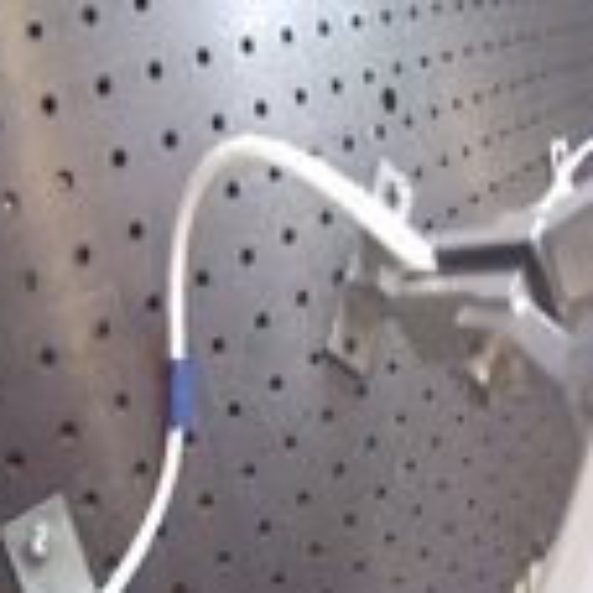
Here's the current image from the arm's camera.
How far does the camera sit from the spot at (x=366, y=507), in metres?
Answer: About 0.307 metres
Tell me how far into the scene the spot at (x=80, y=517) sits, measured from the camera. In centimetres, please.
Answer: About 21.6 centimetres
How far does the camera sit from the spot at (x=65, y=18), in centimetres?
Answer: About 21.0 centimetres
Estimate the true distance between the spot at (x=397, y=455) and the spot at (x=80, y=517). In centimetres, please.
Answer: About 18.6 centimetres
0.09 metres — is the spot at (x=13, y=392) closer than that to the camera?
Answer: Nope
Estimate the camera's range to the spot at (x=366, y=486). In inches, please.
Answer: About 12.0 inches
